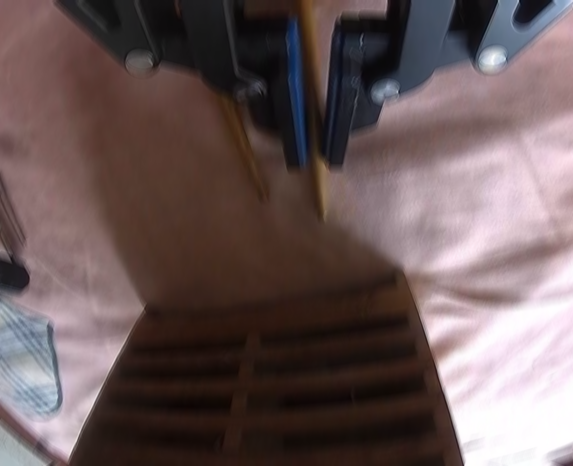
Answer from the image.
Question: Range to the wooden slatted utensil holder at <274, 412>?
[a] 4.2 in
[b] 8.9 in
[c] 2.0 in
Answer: a

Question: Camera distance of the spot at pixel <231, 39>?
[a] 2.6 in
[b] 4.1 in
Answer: a

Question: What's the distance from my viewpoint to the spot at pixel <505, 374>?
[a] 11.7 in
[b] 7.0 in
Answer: b

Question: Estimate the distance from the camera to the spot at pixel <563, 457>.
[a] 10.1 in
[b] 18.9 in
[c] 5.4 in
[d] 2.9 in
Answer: a

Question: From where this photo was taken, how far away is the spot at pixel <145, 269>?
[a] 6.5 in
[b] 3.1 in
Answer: a

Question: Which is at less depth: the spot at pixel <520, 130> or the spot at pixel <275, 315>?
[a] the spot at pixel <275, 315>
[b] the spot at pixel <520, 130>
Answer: b

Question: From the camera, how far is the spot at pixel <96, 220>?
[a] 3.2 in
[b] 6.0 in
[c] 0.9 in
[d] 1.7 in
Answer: b

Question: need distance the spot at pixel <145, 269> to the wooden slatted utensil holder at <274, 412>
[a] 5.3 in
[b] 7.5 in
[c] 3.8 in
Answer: c

